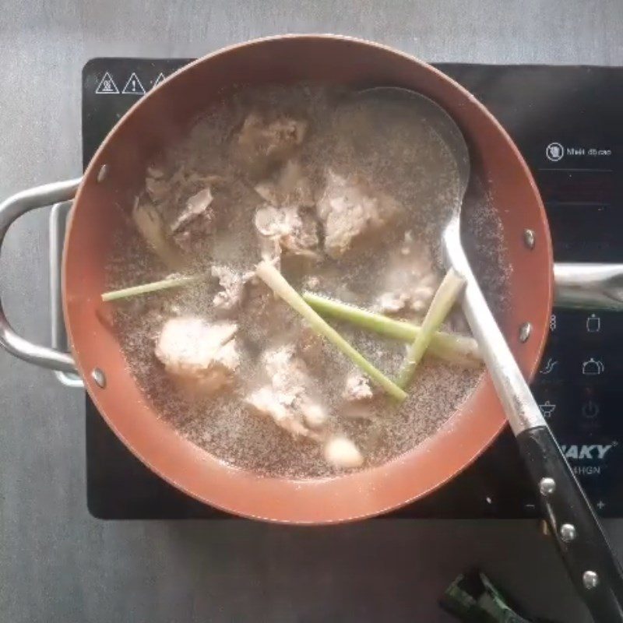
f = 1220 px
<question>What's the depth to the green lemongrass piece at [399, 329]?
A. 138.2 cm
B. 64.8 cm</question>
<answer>B</answer>
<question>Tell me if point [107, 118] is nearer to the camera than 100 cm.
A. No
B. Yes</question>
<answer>B</answer>
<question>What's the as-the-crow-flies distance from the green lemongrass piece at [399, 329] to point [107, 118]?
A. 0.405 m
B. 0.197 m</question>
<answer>B</answer>
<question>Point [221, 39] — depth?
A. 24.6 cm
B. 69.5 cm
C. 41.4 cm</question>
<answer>B</answer>
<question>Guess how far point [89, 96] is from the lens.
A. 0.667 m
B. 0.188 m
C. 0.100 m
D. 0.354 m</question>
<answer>A</answer>
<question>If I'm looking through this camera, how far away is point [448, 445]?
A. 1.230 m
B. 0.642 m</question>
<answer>B</answer>
